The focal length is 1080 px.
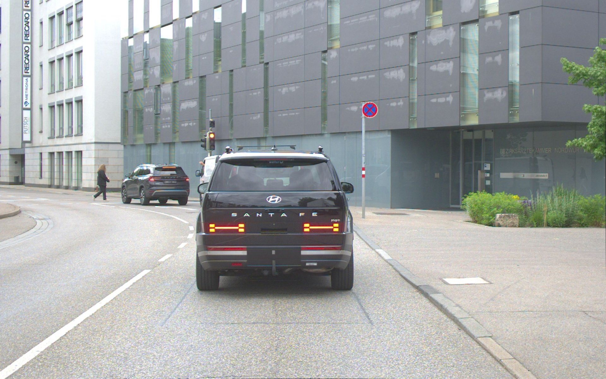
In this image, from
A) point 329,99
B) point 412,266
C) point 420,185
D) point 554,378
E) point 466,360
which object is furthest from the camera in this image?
point 329,99

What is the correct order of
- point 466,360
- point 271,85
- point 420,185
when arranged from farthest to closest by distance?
point 271,85 → point 420,185 → point 466,360

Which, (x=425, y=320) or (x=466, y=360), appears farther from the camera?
(x=425, y=320)

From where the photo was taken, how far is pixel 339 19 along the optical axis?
4199cm

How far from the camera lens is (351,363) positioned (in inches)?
332

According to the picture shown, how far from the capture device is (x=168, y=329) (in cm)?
1017

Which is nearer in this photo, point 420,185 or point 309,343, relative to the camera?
point 309,343

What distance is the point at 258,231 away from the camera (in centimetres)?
1189

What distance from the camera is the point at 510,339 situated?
9.28m

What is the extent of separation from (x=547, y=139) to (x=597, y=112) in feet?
27.9

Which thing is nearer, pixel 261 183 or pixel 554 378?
pixel 554 378

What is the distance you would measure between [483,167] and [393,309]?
27.0 meters

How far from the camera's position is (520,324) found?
32.6ft

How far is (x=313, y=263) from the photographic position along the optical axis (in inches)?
469

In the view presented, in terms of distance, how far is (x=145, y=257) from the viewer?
18.4 m

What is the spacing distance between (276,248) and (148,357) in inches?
138

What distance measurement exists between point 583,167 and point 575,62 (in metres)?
6.83

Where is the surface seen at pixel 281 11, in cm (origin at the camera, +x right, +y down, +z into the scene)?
(-85, -748, 4669)

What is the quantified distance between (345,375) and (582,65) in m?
21.5

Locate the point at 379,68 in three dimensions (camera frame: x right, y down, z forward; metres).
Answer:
(2.82, -4.21, 38.98)

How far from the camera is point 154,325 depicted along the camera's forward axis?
10.4m

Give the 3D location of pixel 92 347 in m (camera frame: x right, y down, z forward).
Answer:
(-1.75, 1.35, 9.09)

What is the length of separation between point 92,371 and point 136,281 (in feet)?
20.8
